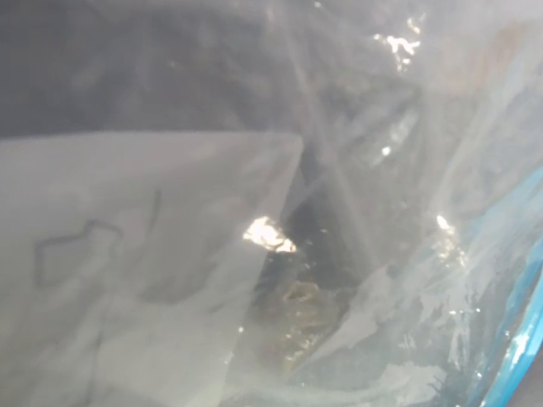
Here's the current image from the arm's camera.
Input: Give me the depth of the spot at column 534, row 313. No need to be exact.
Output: 19 cm
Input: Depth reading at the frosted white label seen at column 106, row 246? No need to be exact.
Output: 8 cm
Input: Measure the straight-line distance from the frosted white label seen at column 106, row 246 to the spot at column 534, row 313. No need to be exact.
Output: 21 cm
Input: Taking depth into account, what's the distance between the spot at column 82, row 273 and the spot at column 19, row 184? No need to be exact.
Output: 2 cm
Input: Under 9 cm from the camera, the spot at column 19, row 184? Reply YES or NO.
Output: YES
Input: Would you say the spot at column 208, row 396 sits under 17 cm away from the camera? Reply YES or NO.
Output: YES
